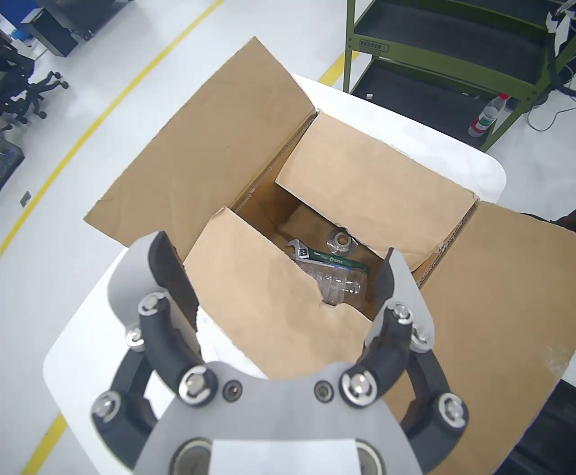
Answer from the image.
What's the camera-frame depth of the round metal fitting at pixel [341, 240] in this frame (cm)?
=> approximately 40.3 cm
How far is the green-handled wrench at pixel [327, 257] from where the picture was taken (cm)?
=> approximately 39.5 cm
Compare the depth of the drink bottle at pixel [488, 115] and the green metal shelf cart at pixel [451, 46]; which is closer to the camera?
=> the green metal shelf cart
